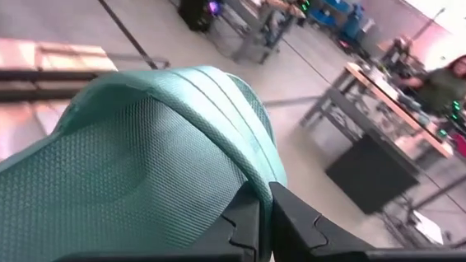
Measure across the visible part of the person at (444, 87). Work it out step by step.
Physical size ≈ 40.8 cm
Opposite edges: (437, 68), (451, 105)
Size in the image = sqrt((451 - 437)^2 + (105 - 68)^2) = 40 px
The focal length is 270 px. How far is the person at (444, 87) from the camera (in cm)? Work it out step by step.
Depth = focal length * physical size / size in the image = 270 * 40.8 / 40 = 275.4 cm
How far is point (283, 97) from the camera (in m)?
3.25
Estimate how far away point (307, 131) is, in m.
2.98
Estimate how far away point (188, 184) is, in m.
0.14
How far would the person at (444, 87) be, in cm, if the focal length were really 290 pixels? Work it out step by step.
Depth = focal length * physical size / size in the image = 290 * 40.8 / 40 = 295.8 cm
